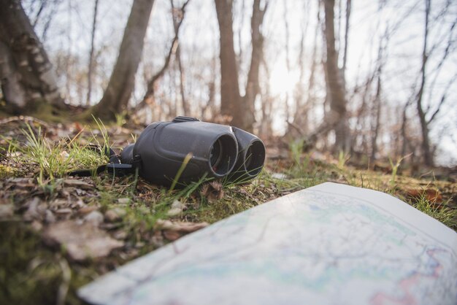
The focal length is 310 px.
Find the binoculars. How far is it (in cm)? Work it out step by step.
Position in the image: (196, 152)
Edges: (122, 152), (263, 153)
Span in the image = √((263 - 122)² + (153 - 152)²) = 141 px
Actual span ≈ 15.9 cm
Distance from the camera = focal length · actual span / span in the image = 310 · 15.9 / 141 = 35.0 cm
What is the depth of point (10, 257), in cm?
21.2
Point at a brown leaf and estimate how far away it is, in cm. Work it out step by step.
Position in the image: (80, 240)
Edges: (44, 232), (122, 246)
Span in the image = √((122 - 44)² + (246 - 232)²) = 79 px
Actual span ≈ 6.1 cm
Distance from the camera = focal length · actual span / span in the image = 310 · 6.1 / 79 = 23.9 cm
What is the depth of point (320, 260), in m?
0.252
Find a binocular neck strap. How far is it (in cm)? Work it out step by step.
Position in the image: (107, 167)
Edges: (68, 173), (133, 164)
Span in the image = √((133 - 68)² + (173 - 164)²) = 66 px
Actual span ≈ 8.1 cm
Distance from the camera = focal length · actual span / span in the image = 310 · 8.1 / 66 = 38.0 cm
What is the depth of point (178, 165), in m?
0.334
